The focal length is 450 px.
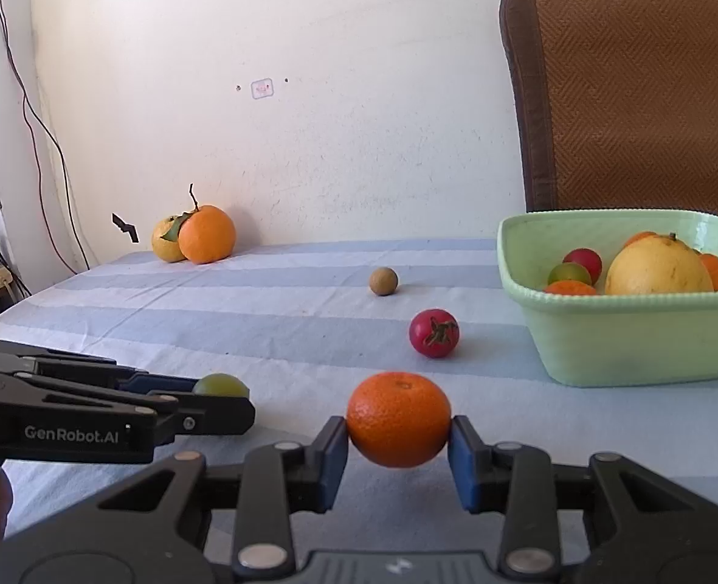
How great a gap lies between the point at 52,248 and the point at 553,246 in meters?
0.95

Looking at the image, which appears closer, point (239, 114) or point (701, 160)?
point (701, 160)

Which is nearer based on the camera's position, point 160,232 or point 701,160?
point 701,160

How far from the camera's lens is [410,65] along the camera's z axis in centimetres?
48.0

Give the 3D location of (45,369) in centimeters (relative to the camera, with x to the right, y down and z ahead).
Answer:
(-15.1, 3.4, 17.8)

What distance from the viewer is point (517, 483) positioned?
7.5 centimetres

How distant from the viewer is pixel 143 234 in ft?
2.49

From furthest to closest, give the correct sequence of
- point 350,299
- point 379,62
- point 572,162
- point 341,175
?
point 341,175
point 379,62
point 572,162
point 350,299

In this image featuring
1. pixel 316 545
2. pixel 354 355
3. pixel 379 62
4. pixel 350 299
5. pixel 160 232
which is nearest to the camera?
pixel 316 545

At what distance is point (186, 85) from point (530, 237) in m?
0.56

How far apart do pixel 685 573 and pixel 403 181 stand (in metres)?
0.53

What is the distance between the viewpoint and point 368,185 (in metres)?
0.56

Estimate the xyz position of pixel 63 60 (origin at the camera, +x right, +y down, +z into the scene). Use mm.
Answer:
(-605, -474, 685)

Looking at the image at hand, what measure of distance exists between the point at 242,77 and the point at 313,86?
11.5cm

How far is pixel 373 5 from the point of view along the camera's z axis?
1.525 ft

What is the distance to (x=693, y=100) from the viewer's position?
13.75 inches

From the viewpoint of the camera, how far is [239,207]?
25.66 inches

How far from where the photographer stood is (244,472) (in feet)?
0.27

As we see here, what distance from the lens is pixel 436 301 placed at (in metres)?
0.33

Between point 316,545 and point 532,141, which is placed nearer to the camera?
point 316,545

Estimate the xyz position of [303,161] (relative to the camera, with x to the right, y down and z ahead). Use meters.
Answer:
(-0.076, -0.173, 0.584)

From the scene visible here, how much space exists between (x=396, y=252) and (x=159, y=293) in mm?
276

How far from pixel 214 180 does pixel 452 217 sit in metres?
0.36
